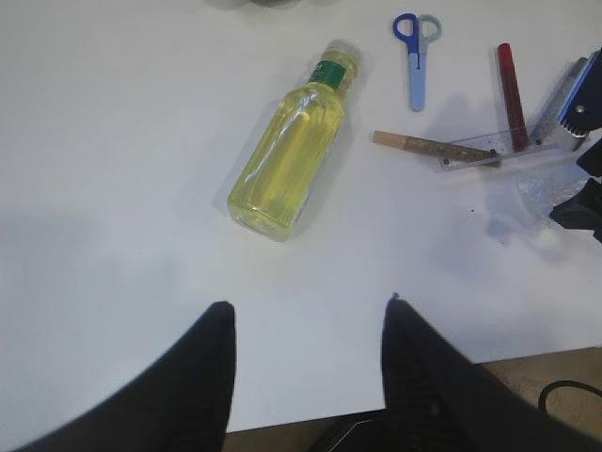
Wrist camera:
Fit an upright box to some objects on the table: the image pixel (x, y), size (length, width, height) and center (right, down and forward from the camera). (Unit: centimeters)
yellow liquid bottle: [268, 198], [23.7, 5.9, 5.8], [0.8, -10.0, 44.1] cm

